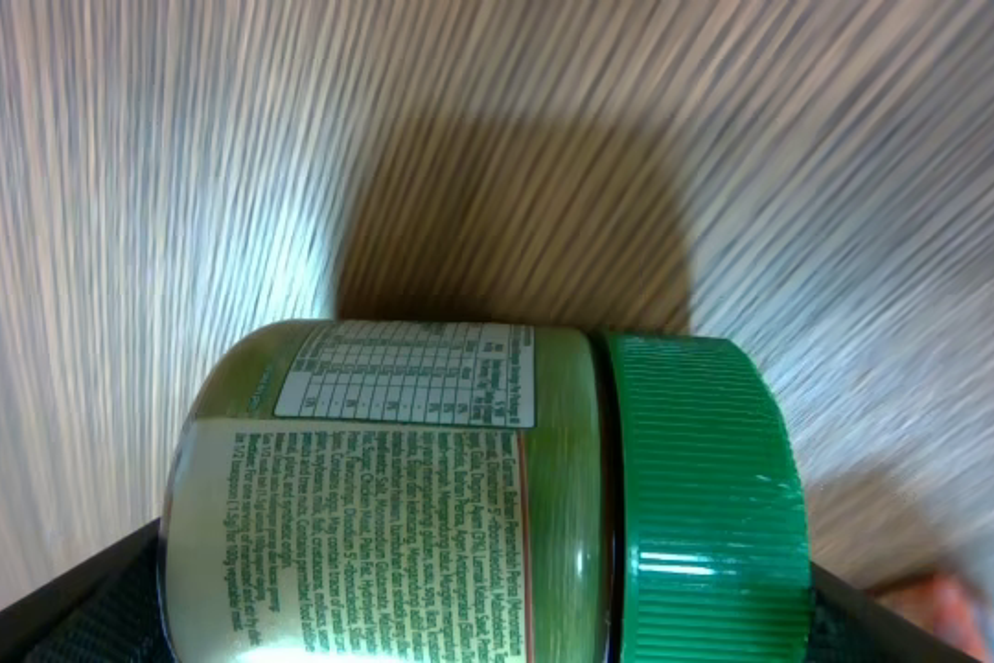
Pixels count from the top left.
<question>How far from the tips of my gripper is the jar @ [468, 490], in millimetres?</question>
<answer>24</answer>
